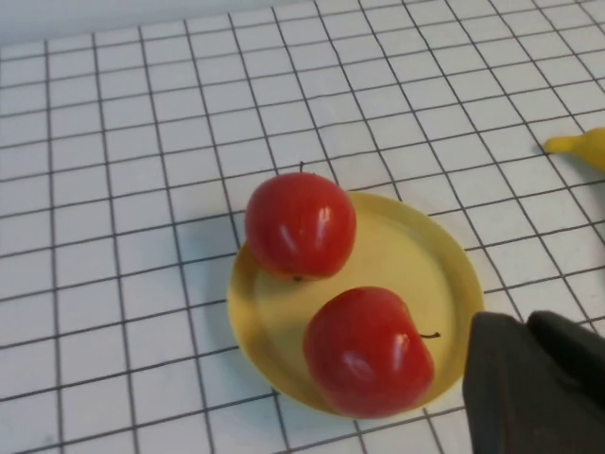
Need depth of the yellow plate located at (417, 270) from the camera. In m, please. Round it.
0.46 metres
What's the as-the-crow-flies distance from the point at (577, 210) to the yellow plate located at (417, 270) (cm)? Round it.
15 centimetres
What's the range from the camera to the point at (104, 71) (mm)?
607 millimetres
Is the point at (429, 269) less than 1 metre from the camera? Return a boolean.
True
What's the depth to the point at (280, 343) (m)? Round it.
0.42 metres
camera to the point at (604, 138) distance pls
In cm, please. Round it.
48 centimetres
